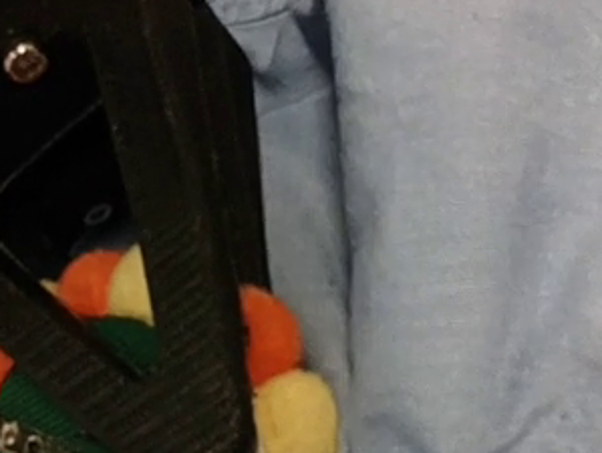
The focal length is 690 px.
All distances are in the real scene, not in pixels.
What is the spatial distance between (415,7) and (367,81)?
0.062ft

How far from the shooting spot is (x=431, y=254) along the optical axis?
109mm

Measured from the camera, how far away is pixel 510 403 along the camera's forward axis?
101 millimetres

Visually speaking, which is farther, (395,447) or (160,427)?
(395,447)

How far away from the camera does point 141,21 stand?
85mm

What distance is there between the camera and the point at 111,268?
0.092 meters

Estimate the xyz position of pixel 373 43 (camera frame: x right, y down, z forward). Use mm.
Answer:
(14, -34, 124)

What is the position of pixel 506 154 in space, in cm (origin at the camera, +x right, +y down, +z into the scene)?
(3.5, -1.2, 11.2)

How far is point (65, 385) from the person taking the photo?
0.082m

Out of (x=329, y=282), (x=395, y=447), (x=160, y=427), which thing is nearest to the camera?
(x=160, y=427)

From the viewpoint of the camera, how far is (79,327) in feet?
0.282

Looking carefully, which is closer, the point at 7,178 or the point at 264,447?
the point at 264,447

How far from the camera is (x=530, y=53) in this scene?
0.118 meters

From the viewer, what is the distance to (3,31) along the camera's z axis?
0.293 feet

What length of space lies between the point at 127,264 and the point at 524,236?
0.205ft

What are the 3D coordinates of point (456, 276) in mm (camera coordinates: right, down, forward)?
(25, 8, 107)

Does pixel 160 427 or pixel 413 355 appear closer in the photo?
pixel 160 427

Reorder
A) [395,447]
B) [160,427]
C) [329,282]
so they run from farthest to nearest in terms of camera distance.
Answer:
[329,282] → [395,447] → [160,427]

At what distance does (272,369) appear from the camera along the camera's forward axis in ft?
0.283

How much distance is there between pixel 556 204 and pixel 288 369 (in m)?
0.054

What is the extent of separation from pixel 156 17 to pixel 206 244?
0.102 feet

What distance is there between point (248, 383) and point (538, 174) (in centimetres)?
6.1
